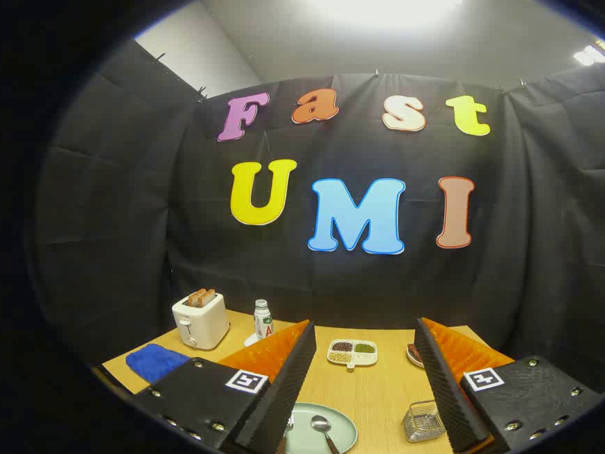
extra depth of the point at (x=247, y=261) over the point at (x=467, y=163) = 28 cm
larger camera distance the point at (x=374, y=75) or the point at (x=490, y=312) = the point at (x=374, y=75)
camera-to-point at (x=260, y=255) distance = 96 cm
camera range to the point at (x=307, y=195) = 91 cm
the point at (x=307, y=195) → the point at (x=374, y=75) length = 79 cm
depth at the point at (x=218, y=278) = 104 cm
